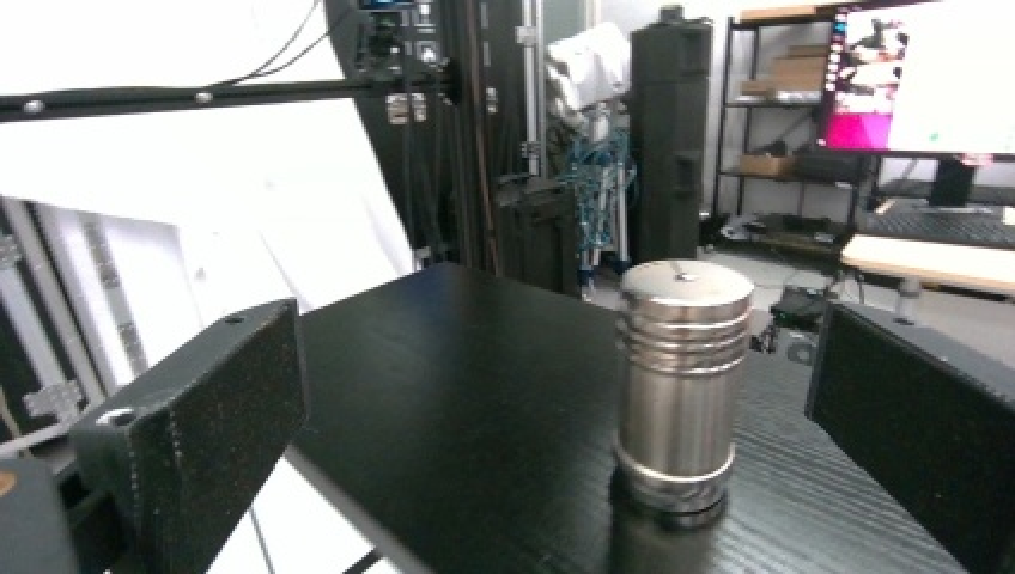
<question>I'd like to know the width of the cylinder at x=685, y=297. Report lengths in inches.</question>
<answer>1.4 inches</answer>
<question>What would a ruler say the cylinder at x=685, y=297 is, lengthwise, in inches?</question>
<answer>3.4 inches</answer>
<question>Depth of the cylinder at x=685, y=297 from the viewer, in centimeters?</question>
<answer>15.6 centimeters</answer>
